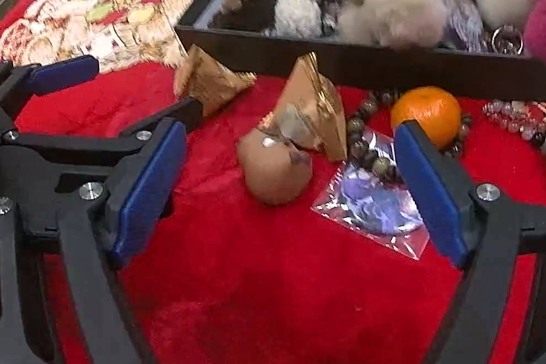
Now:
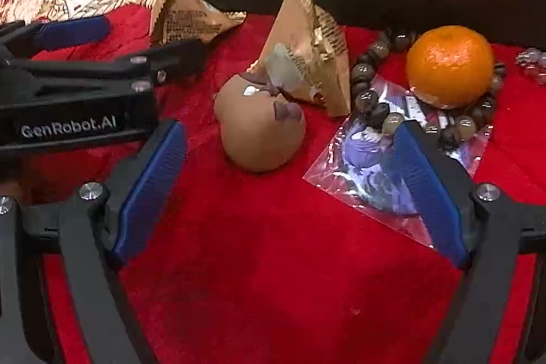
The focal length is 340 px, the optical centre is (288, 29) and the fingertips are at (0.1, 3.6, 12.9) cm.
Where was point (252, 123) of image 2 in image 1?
[271, 166]
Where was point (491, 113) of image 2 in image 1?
[459, 154]
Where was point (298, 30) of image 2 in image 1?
[306, 94]
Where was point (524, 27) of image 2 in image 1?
[488, 84]
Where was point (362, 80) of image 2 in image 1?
[355, 131]
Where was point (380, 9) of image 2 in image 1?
[370, 73]
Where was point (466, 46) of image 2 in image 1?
[438, 103]
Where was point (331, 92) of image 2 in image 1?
[331, 142]
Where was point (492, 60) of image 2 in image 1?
[460, 113]
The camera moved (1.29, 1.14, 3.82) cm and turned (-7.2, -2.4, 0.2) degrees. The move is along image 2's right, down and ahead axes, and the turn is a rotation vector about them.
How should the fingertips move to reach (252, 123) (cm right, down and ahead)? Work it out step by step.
Same point in image 1: (271, 166)
Lens distortion: small
Without the rotation = (271, 166) rotated by (7.2, 2.4, -0.2) degrees = (286, 118)
Shift in x = 286 - 252 = 34 px
Pixels from centre = 286 - 288 = -2 px
Depth = (focal length * move right - pixels from centre * move ahead) / shift = (340 * 1.29 - (-2) * 3.82) / 34 = (438.6 - (-7.64)) / 34 = 446.24 / 34 = 13.1 cm
Right of the camera = (x - centre x) * depth / focal length = (252 - 288) * 13.1 / 340 = -1.4 cm
Down from the camera = (y - centre y) * depth / focal length = (123 - 29) * 13.1 / 340 = 3.6 cm
From the fingertips = (right, down, depth) - fingertips = (-1.4, 3.6, 13.1) - (0.1, 3.6, 12.9) = (-1.5, 0.0, 0.2) cm
Between the fingers? yes
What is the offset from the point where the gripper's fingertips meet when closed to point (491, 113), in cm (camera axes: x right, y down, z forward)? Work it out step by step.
Same point in image 1: (459, 154)
Lens distortion: significant, but it mostly cancels in the depth
Without the rotation = (459, 154) rotated by (7.2, 2.4, -0.2) degrees = (471, 109)
Shift in x = 471 - 491 = -20 px
Pixels from centre = 471 - 288 = 183 px
Depth = (focal length * move right - pixels from centre * move ahead) / shift = (340 * 1.29 - 183 * 3.82) / (-20) = (438.6 - 699.06) / (-20) = -260.46 / (-20) = 13.0 cm
Right of the camera ≈ 9.1 cm
Down from the camera ≈ 3.8 cm
From the fingertips = (right, down, depth) - fingertips = (9.1, 3.8, 13.0) - (0.1, 3.6, 12.9) = (9.0, 0.2, 0.1) cm
Between the fingers? no
